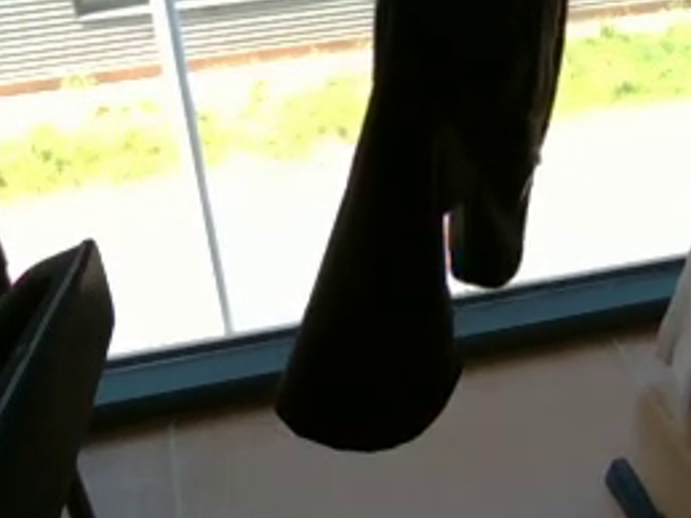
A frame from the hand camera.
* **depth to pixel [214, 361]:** 1.50m
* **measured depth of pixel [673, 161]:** 1.50m
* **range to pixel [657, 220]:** 1.58m
